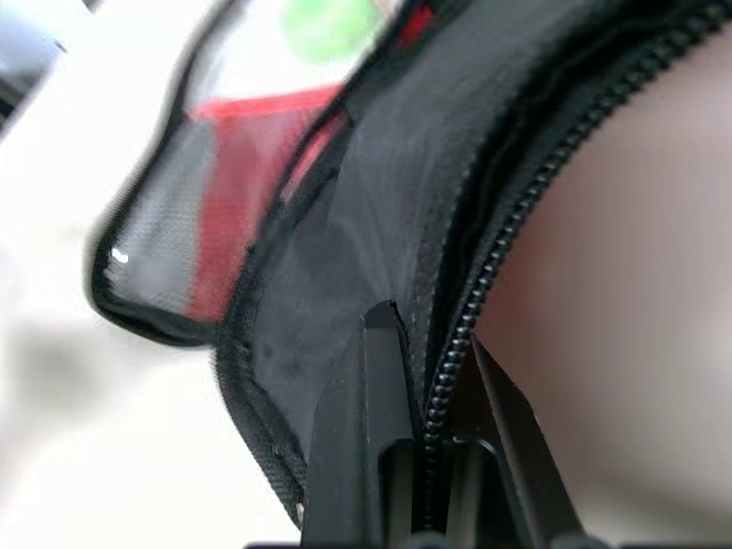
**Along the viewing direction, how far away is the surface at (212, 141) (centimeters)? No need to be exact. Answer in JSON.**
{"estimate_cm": 23}

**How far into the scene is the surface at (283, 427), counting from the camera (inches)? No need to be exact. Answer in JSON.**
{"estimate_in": 5}

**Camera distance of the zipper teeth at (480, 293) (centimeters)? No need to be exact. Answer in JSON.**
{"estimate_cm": 6}

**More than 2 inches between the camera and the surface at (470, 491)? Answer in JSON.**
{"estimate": true}

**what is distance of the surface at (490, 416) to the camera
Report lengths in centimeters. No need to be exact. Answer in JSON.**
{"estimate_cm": 6}

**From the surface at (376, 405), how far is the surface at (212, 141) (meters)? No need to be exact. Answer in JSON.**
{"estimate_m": 0.20}

